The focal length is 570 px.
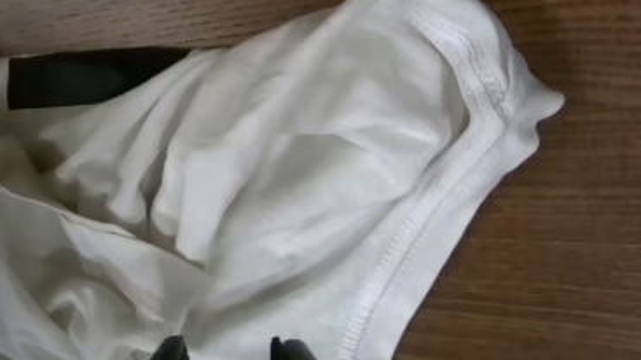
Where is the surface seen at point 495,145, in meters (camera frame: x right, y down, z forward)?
(0.049, -0.010, 0.171)

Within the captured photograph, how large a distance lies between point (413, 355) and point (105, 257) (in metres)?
0.116

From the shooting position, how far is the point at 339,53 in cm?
17.1

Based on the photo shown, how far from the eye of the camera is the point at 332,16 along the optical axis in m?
0.167

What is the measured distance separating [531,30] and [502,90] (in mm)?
26

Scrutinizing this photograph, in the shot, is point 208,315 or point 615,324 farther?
point 208,315

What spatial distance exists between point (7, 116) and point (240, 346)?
137 millimetres

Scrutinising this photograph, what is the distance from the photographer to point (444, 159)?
6.96 inches

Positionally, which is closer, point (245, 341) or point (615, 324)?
point (615, 324)

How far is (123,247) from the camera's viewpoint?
0.627 ft

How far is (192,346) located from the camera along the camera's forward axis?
0.721 ft

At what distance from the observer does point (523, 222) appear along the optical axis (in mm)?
192

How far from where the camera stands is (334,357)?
21.6 cm

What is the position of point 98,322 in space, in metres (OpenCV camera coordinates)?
(-0.076, 0.049, 0.189)

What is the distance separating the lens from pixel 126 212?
199 millimetres

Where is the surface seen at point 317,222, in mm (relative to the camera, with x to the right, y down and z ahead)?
(-2, 14, 194)

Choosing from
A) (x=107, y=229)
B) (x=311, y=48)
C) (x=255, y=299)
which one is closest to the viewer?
(x=311, y=48)

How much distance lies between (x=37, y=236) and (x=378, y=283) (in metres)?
0.123

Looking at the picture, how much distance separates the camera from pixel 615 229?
0.611 ft

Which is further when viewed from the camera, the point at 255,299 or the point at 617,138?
the point at 255,299

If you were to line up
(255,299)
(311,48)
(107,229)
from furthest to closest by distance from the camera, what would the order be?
(255,299) → (107,229) → (311,48)

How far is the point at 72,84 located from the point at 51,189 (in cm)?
4.2

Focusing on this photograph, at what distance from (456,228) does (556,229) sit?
3.0 cm
